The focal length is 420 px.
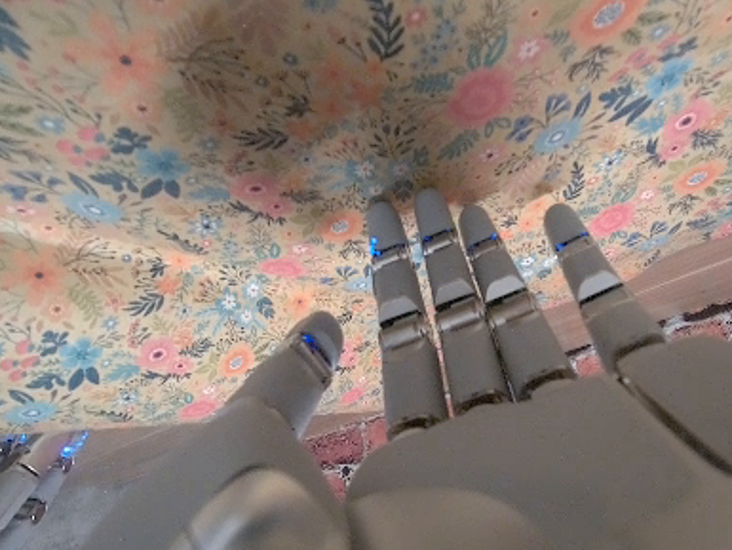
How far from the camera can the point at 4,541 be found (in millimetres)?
279

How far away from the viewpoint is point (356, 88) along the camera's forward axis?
119 millimetres

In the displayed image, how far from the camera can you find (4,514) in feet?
0.913

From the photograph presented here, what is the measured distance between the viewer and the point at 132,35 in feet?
0.357

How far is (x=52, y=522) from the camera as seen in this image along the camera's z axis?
0.823 m

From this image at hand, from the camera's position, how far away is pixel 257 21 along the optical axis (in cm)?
11.2

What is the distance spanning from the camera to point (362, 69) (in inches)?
4.55
